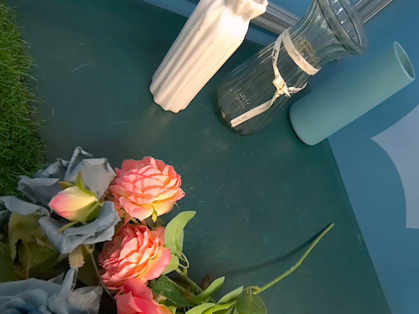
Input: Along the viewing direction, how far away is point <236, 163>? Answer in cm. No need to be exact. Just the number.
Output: 42
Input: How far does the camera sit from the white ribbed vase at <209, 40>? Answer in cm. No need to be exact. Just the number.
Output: 28
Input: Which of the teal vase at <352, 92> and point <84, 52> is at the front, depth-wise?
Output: point <84, 52>
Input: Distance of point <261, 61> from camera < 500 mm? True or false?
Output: true
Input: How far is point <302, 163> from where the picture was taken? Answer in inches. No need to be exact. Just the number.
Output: 21
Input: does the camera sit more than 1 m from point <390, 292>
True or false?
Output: false
